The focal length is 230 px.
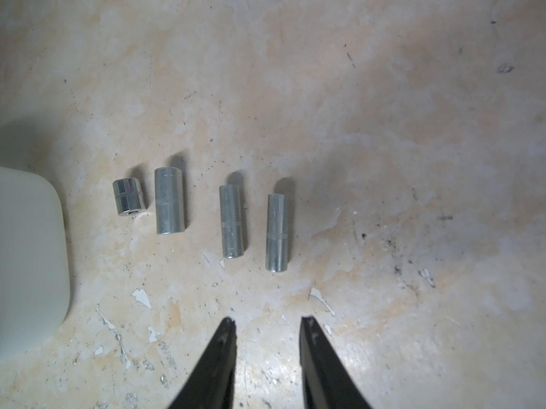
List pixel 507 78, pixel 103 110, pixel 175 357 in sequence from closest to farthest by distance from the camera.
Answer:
pixel 507 78
pixel 175 357
pixel 103 110

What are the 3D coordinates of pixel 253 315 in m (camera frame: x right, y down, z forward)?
(-0.015, 0.075, 0.166)

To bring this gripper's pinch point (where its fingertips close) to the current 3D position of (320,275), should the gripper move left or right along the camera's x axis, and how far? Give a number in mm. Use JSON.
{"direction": "right", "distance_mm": 36}

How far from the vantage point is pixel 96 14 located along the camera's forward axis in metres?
0.21

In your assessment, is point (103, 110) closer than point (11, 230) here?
No

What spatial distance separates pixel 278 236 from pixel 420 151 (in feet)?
0.33

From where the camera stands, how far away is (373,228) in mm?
152

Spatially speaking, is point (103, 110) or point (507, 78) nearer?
point (507, 78)

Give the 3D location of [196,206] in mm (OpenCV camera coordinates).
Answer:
(-61, 1, 179)

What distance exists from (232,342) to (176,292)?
102mm

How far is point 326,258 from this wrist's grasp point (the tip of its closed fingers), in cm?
7.5

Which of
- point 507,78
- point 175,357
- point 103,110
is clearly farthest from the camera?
point 103,110

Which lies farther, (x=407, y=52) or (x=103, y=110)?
(x=103, y=110)

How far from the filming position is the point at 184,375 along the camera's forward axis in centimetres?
17.6

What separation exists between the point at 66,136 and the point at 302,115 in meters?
0.23

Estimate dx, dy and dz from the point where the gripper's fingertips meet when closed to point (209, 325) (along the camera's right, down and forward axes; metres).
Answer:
(-0.044, 0.037, 0.077)

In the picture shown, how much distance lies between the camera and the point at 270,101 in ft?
0.56

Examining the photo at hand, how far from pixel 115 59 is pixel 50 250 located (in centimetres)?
16.8

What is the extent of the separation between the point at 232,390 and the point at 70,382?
0.21 metres

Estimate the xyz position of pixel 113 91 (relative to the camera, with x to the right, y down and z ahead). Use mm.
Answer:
(-148, -98, 201)

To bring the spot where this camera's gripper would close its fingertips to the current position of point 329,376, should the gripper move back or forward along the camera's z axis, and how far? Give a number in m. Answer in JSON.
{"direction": "back", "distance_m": 0.035}

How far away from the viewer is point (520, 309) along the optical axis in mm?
135

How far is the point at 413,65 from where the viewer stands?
0.15m

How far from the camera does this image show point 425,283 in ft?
0.48

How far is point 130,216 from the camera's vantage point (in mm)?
192

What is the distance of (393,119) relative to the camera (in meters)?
0.15

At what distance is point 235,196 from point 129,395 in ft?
0.60
